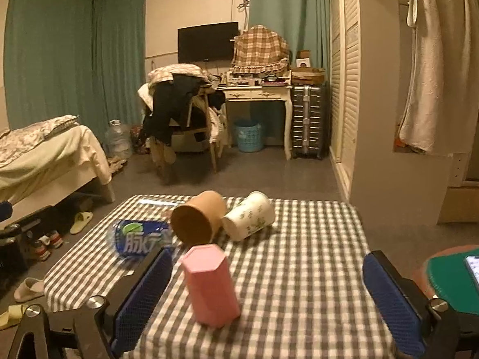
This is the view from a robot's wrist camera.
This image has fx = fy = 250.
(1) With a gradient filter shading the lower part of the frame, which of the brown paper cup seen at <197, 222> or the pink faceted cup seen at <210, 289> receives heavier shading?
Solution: the pink faceted cup
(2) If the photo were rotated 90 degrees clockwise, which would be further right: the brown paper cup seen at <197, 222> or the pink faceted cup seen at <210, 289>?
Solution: the brown paper cup
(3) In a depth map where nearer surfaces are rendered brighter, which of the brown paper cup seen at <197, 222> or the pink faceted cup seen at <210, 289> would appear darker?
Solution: the brown paper cup
